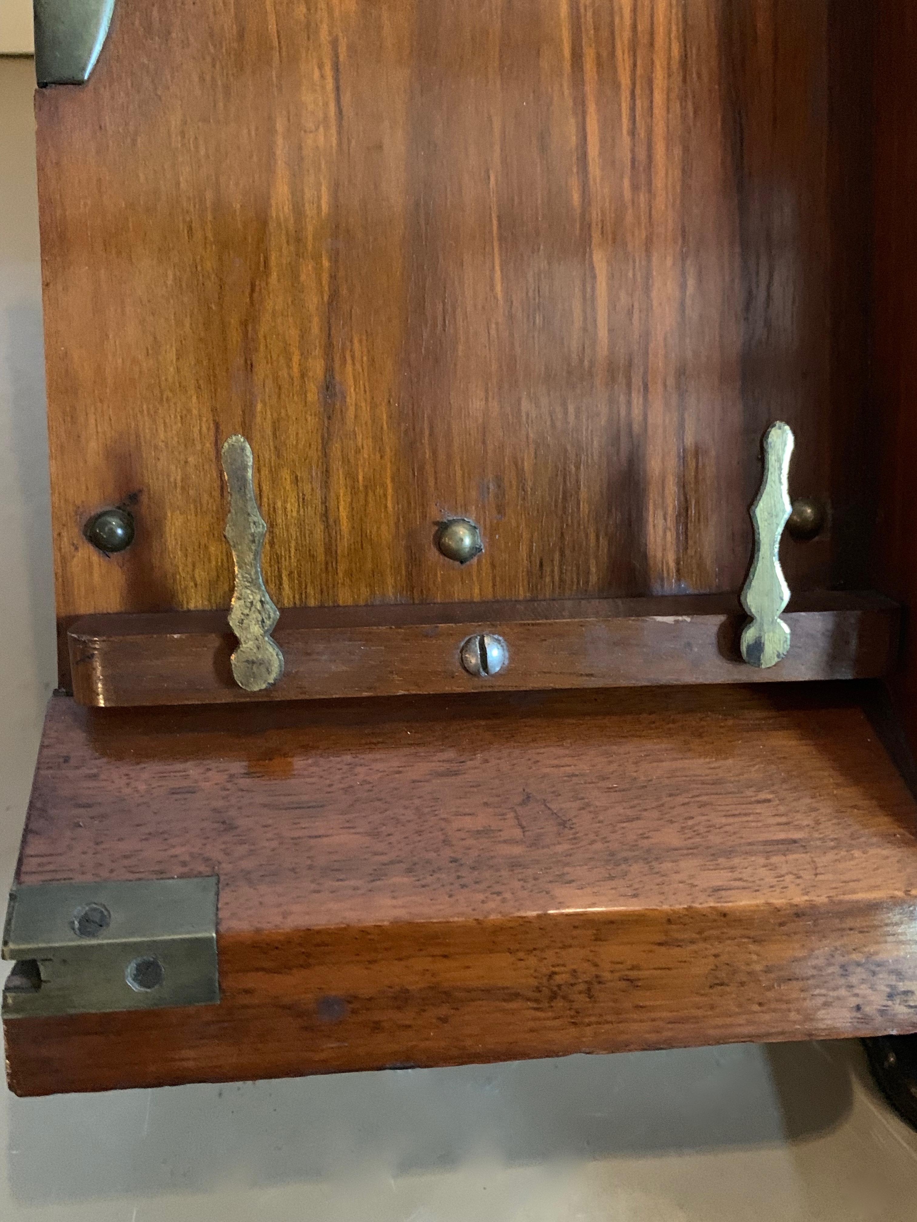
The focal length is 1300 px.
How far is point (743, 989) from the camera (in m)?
0.263
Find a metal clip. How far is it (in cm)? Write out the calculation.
Location: (250, 579)
Edge pixels: (235, 435), (259, 689)
Size in pixels = √((259 − 235)² + (689 − 435)²) = 255 px
Actual size ≈ 5.3 cm
Distance from the camera = focal length × actual size / size in pixels = 1300 × 5.3 / 255 = 27.0 cm
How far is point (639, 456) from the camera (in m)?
0.295
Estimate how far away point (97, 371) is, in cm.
28.4
